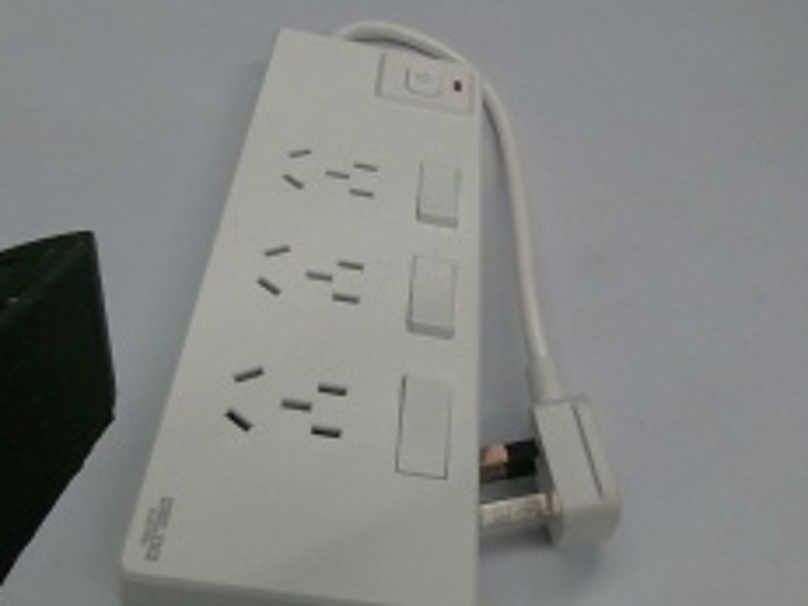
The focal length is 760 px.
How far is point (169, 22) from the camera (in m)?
0.33
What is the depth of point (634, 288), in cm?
28.5
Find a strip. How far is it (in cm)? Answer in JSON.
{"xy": [341, 341], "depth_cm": 22.0}
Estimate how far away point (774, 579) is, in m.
0.23
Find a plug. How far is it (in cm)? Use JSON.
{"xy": [561, 471], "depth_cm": 19.9}
